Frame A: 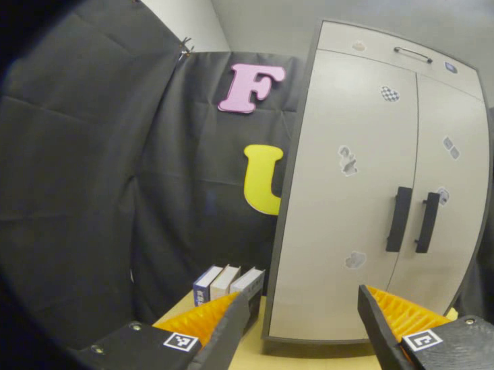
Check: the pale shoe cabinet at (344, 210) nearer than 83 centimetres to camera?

Yes.

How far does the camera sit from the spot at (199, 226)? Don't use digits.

Ninety-six centimetres.

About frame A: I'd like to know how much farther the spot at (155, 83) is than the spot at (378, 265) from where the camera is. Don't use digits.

Fifty-six centimetres.

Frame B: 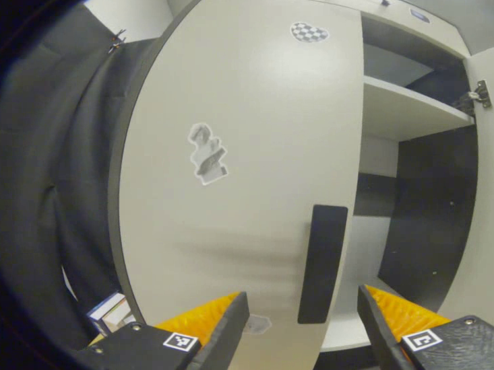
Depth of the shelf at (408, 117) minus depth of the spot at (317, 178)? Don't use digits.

Eight centimetres.

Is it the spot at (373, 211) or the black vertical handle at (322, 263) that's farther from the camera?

The spot at (373, 211).

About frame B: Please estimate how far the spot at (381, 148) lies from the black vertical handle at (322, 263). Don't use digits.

Forty-six centimetres.

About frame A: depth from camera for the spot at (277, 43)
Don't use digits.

One hundred seventy-four centimetres.

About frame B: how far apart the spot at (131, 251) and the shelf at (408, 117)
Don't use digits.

Forty-eight centimetres.

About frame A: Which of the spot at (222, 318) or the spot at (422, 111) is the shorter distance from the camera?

The spot at (222, 318).

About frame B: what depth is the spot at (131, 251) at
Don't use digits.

Twenty-two centimetres.

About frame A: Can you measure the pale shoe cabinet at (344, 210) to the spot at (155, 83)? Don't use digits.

One hundred eight centimetres.

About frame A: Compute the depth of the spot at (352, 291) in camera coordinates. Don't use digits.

Thirty-seven centimetres.

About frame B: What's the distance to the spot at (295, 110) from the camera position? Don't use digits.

Twenty centimetres.

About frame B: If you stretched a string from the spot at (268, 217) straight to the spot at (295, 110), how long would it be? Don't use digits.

Twelve centimetres.

